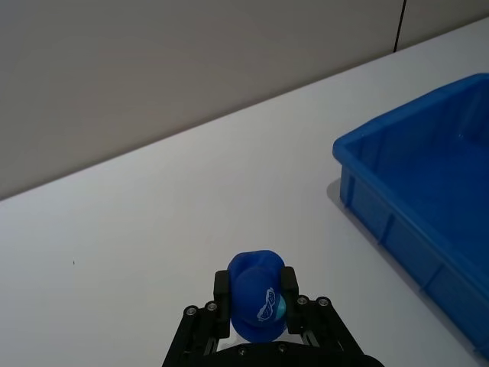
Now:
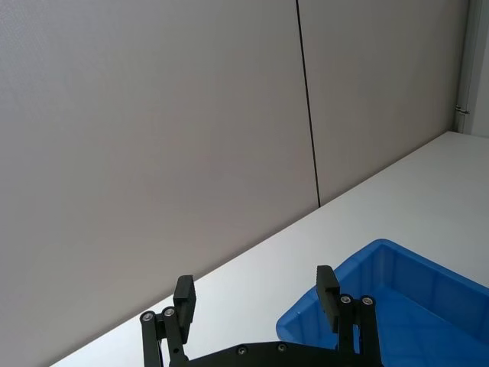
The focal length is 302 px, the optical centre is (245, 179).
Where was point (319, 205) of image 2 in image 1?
[395, 49]
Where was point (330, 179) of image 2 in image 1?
[421, 13]
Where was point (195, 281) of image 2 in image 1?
[240, 109]
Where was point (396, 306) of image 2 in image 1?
[473, 158]
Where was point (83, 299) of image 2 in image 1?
[122, 104]
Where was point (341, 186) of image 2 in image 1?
[431, 27]
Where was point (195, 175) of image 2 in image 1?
out of view
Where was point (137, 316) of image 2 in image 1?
[177, 135]
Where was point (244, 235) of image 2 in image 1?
[300, 68]
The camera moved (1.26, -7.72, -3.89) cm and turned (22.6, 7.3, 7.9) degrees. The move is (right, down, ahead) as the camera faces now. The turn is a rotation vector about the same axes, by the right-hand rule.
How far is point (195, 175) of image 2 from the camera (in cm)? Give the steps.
In image 1: out of view, so can't triangulate
Estimated depth ≈ 40.7 cm
